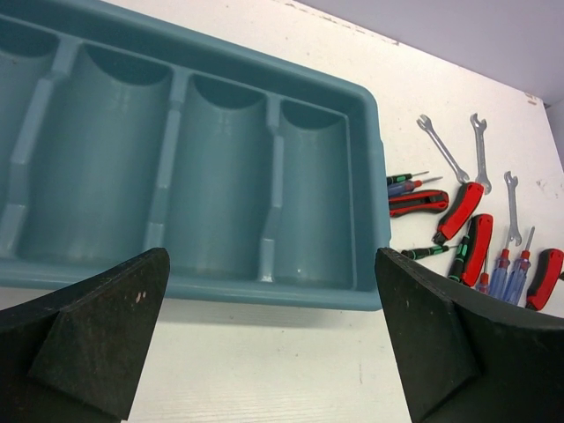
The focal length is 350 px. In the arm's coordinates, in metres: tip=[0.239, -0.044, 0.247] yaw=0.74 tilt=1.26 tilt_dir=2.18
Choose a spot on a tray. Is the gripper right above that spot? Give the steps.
Tray: pixel (152, 132)
Going straight down, the gripper lands at: (204, 298)
Gap right in the image ~ -0.065 m
Gap up in the image ~ 0.195 m
Image right, in the arm's axes = (cos(yaw), sin(yaw)) = (cos(0.74), sin(0.74)) = (0.738, 0.674)
Image up, in the arm's axes = (-sin(yaw), cos(yaw)) = (-0.674, 0.738)
Move = gap right * image right + gap up * image up = -0.065 * (0.738, 0.674) + 0.195 * (-0.674, 0.738) = (-0.179, 0.100) m
Target = tip + move = (0.239, -0.044) + (-0.179, 0.100) = (0.060, 0.056) m
Distance to move = sqrt((-0.179)**2 + 0.100**2) = 0.205 m
Lined up (within 0.02 m)? 0.205 >= 0.02, so no
